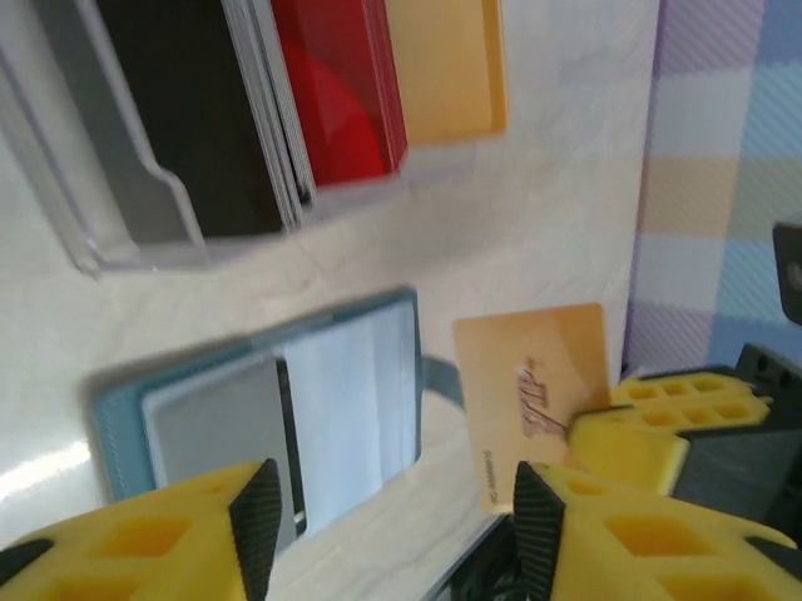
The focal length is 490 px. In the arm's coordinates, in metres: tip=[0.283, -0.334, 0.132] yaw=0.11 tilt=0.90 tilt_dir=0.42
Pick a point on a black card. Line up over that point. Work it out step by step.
Black card: pixel (188, 100)
Spot straight below the gripper: (138, 363)
Offset right in the picture ≈ -0.002 m
Offset up in the picture ≈ 0.077 m
Picture right, in the arm's axes = (cos(yaw), sin(yaw)) = (cos(0.11), sin(0.11)) = (0.994, 0.110)
Picture up, in the arm's axes = (-sin(yaw), cos(yaw)) = (-0.110, 0.994)
Move = offset right × picture right + offset up × picture up = -0.002 × (0.994, 0.110) + 0.077 × (-0.110, 0.994) = (-0.010, 0.076) m
New position = tip + move = (0.283, -0.334) + (-0.010, 0.076) = (0.273, -0.258) m
Length of the move = √((-0.010)² + 0.076²) = 0.077 m
Lined up before the move (within 0.02 m)? 0.077 ≥ 0.02, so no
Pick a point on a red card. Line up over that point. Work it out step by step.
Red card: pixel (332, 88)
Spot straight below the gripper: (138, 363)
Offset right in the picture ≈ 0.036 m
Offset up in the picture ≈ 0.084 m
Picture right, in the arm's axes = (cos(yaw), sin(yaw)) = (cos(0.11), sin(0.11)) = (0.994, 0.110)
Picture up, in the arm's axes = (-sin(yaw), cos(yaw)) = (-0.110, 0.994)
Move = offset right × picture right + offset up × picture up = 0.036 × (0.994, 0.110) + 0.084 × (-0.110, 0.994) = (0.027, 0.087) m
New position = tip + move = (0.283, -0.334) + (0.027, 0.087) = (0.310, -0.247) m
Length of the move = √(0.027² + 0.087²) = 0.091 m
Lined up before the move (within 0.02 m)? 0.091 ≥ 0.02, so no
